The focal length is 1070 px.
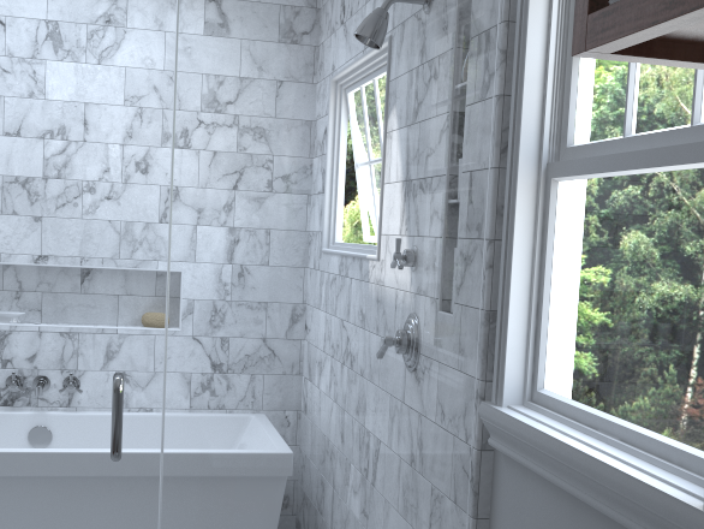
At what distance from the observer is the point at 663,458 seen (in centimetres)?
175

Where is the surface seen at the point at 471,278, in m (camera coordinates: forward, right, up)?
(5.41, 0.61, -0.07)

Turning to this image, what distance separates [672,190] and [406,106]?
738 cm

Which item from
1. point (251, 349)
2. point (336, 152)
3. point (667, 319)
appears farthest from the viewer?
point (667, 319)

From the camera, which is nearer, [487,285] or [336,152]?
[487,285]

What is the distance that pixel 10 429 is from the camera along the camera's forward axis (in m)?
5.84

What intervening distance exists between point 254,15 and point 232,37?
26 cm

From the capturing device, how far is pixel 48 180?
6524mm

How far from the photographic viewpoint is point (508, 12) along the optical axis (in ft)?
7.90

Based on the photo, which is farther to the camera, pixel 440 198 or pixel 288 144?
pixel 288 144

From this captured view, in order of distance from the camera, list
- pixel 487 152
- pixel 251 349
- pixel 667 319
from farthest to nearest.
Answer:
pixel 667 319 → pixel 251 349 → pixel 487 152

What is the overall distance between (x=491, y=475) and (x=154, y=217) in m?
4.54

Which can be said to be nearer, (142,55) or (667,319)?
(142,55)

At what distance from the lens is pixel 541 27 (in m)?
2.31

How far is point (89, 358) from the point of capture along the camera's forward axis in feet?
20.2

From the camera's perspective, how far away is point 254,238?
6.83m

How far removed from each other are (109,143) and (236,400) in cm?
180

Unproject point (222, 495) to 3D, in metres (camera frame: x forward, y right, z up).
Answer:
(5.47, -0.67, -1.20)

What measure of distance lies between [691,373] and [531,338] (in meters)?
10.6

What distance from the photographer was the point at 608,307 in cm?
1276

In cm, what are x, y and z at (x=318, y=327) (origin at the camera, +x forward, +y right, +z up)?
(650, -20, -39)

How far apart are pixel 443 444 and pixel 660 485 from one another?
3461 mm

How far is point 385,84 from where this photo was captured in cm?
678
